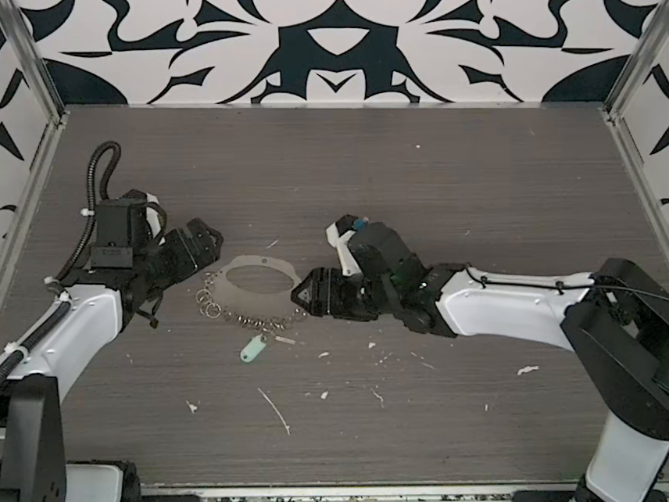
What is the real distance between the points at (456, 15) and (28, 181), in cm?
89.6
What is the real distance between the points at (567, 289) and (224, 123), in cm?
83.5
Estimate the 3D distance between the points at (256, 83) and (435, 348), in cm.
63.5
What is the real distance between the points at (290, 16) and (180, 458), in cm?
76.2
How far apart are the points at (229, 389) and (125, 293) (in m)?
0.296
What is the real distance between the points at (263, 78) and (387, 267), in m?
0.617
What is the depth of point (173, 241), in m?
0.815
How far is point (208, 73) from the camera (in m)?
1.213
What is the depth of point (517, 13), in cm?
111.6
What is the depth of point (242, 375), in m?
0.886
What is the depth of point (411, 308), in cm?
69.6
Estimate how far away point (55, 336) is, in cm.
52.4
